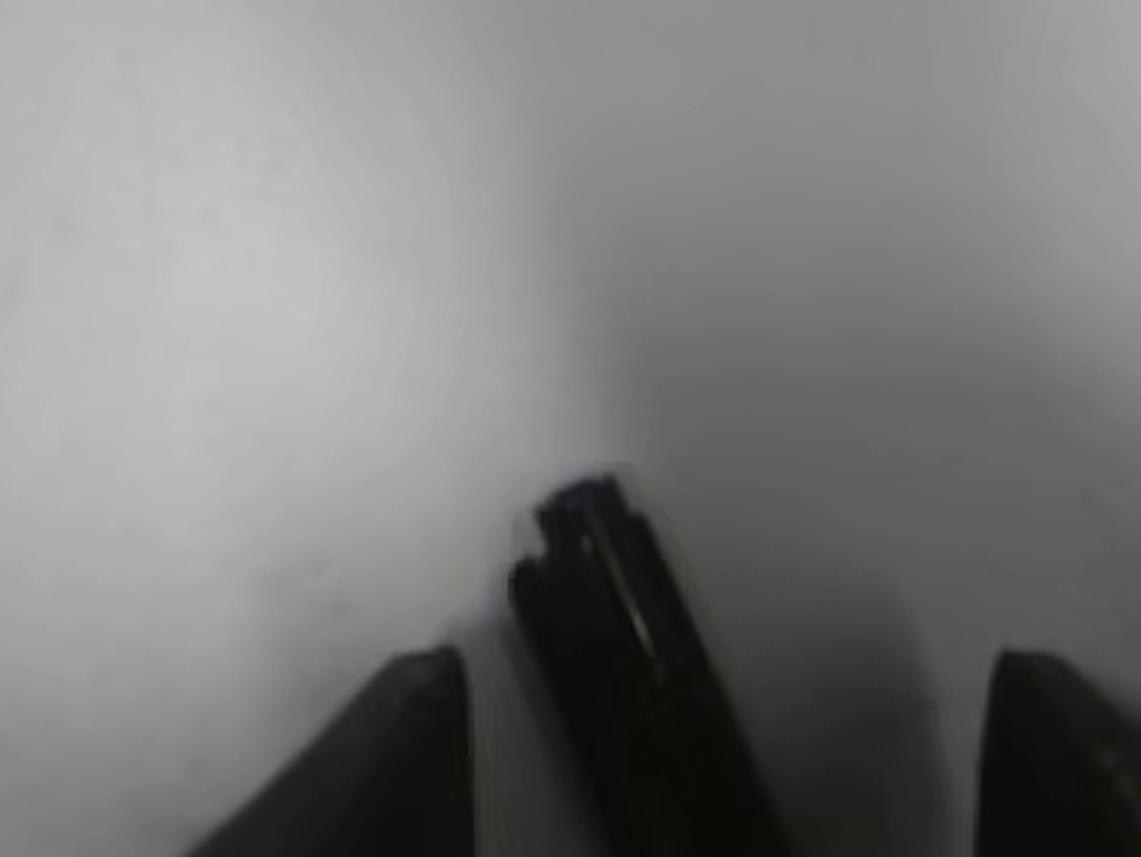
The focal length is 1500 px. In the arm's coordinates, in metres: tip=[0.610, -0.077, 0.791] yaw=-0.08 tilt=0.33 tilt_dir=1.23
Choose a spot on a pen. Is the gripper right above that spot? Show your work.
Pen: at (683, 843)
Going straight down, the gripper lands at: (711, 757)
Offset right in the image: about -0.002 m
Offset up in the image: about -0.007 m
Image right, in the arm's axes = (cos(yaw), sin(yaw)) = (cos(-0.08), sin(-0.08)) = (0.997, -0.080)
Image up, in the arm's axes = (-sin(yaw), cos(yaw)) = (0.080, 0.997)
Move = offset right * image right + offset up * image up = -0.002 * (0.997, -0.080) + (-0.007) * (0.080, 0.997) = (-0.003, -0.007) m
Goal = tip + move = (0.610, -0.077) + (-0.003, -0.007) = (0.607, -0.084) m
Distance to move = sqrt((-0.003)^2 + (-0.007)^2) = 0.008 m
Lined up (within 0.02 m)? 0.008 < 0.02, so yes
